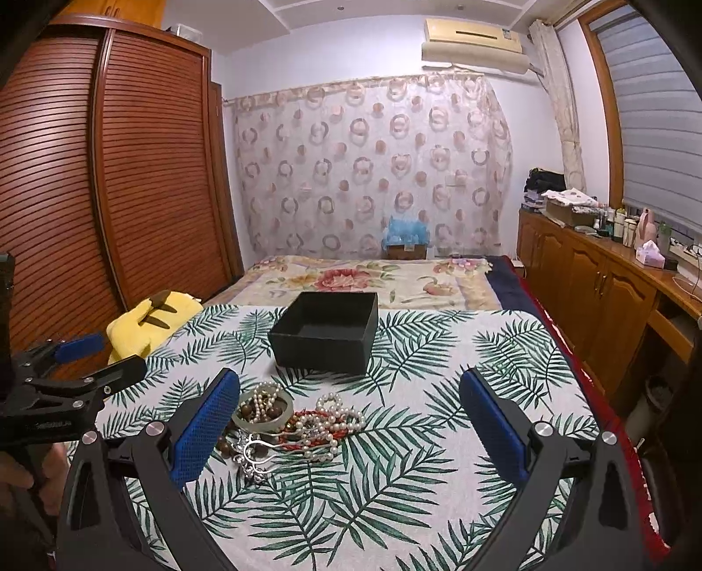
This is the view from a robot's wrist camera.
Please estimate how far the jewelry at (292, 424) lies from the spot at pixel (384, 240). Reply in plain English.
The distance is about 203cm.

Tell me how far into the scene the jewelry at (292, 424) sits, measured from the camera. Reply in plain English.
It's roughly 26cm from the lens.

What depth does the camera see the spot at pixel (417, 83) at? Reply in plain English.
160cm from the camera.

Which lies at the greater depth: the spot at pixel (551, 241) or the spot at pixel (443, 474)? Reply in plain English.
The spot at pixel (551, 241), I'd say.

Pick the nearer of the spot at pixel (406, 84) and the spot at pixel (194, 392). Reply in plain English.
The spot at pixel (194, 392).

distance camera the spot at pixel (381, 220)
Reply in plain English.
216cm.

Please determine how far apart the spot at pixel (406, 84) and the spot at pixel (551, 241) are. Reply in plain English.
It's about 160cm.

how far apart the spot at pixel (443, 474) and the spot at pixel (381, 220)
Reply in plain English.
About 212cm, straight-line.

